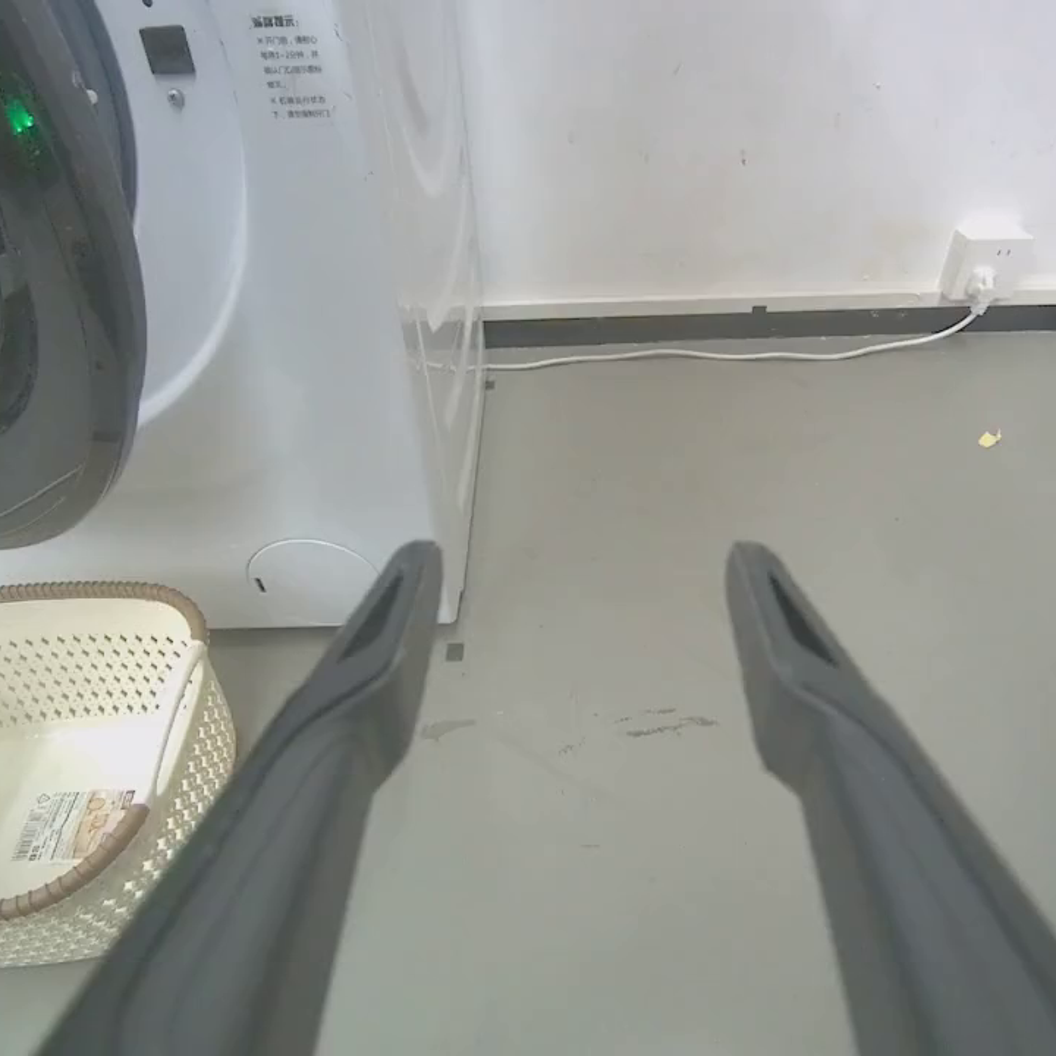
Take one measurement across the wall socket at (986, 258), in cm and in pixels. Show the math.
True size ~ 11.1 cm
Opposite edges: (948, 258), (1030, 258)
Size in the image = 1030 - 948 = 82 px
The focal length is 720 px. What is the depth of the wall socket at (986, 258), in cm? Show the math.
Distance from the camera = focal length * true size / size in the image = 720 * 11.1 / 82 = 97.5 cm
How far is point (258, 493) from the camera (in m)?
0.553
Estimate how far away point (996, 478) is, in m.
0.836
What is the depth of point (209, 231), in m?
0.431
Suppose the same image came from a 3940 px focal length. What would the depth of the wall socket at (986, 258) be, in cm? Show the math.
Distance from the camera = focal length * true size / size in the image = 3940 * 11.1 / 82 = 533.3 cm
